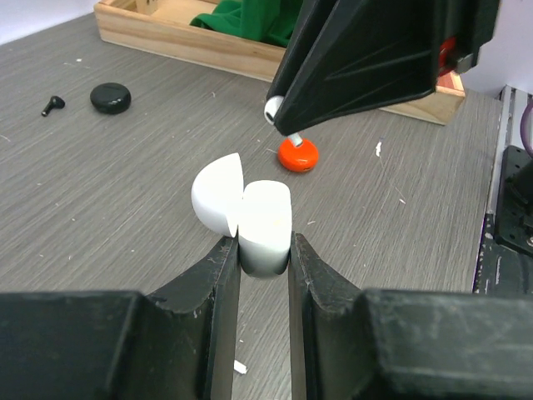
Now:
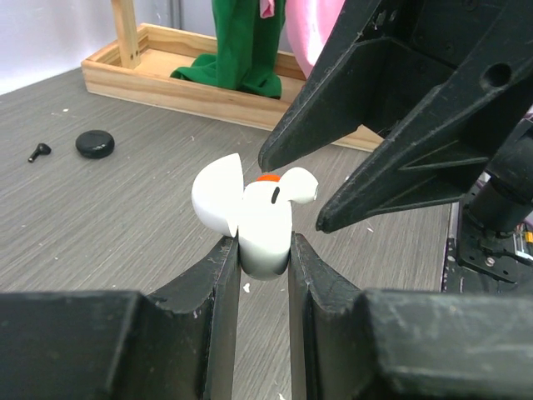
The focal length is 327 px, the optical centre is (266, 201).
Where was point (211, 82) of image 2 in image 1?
[234, 31]
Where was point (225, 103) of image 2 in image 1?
[249, 56]
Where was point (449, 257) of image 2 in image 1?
[486, 235]
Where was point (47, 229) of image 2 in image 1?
[63, 188]
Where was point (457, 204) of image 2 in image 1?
[498, 177]
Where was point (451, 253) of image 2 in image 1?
[489, 230]
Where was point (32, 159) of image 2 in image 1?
[45, 113]
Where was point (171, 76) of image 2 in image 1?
[191, 24]
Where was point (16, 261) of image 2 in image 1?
[33, 221]
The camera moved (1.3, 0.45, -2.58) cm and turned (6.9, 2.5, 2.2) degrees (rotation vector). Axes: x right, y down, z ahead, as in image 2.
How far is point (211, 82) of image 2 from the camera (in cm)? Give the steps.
Same point in image 1: (234, 31)
Lens distortion: small
Corrected for the turn = (234, 31) rotated by (-6.9, -2.5, -2.2) degrees = (216, 79)
Disparity in x = 216 - 211 = 5 px, too small to triangulate
Estimated depth ≈ 54.5 cm
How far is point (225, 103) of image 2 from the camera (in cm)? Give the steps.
Same point in image 1: (249, 56)
Lens distortion: small
Corrected for the turn = (249, 56) rotated by (-6.9, -2.5, -2.2) degrees = (231, 102)
Disparity in x = 231 - 225 = 6 px, too small to triangulate
Estimated depth ≈ 53.5 cm
